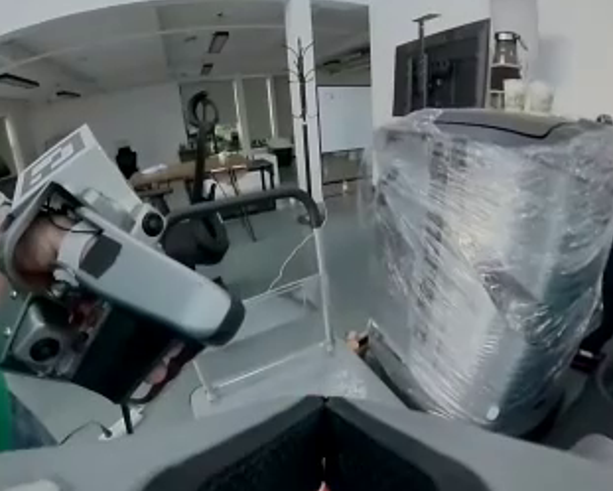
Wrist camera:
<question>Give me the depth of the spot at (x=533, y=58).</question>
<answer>1.41 m.</answer>
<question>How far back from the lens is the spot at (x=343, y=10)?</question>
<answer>2.93 m.</answer>
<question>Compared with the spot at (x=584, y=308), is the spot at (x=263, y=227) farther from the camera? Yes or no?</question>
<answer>Yes.</answer>
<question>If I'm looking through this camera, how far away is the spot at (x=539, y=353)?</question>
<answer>0.58 m.</answer>
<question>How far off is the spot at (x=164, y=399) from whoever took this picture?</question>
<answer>1.22 m.</answer>
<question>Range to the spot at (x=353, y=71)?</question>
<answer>4.69 m.</answer>
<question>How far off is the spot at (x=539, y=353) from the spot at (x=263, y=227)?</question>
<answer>2.76 m.</answer>
